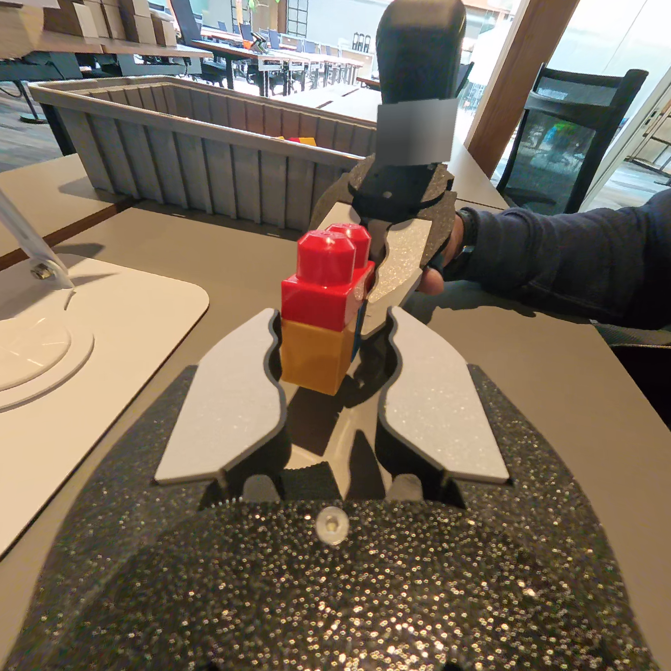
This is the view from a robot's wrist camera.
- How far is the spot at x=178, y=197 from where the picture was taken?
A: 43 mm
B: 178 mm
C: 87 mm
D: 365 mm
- D
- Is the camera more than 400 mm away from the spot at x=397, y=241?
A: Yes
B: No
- B
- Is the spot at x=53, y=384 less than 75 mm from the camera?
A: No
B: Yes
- A
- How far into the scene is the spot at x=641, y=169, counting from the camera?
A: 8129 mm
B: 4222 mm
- B
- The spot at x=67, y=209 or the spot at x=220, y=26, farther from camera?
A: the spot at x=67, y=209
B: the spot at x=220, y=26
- B
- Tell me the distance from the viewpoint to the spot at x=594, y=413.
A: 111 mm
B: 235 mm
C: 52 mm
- B
